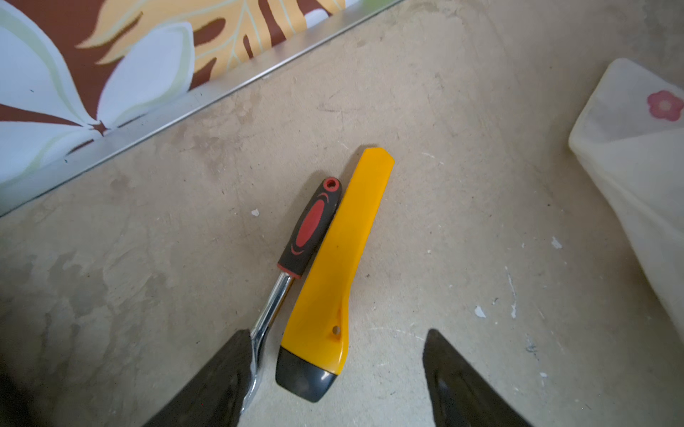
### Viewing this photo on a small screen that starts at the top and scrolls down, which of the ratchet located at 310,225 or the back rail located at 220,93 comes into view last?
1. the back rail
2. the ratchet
2

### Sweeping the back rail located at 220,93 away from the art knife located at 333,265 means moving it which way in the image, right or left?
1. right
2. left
2

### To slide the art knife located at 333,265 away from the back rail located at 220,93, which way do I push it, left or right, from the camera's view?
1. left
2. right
2

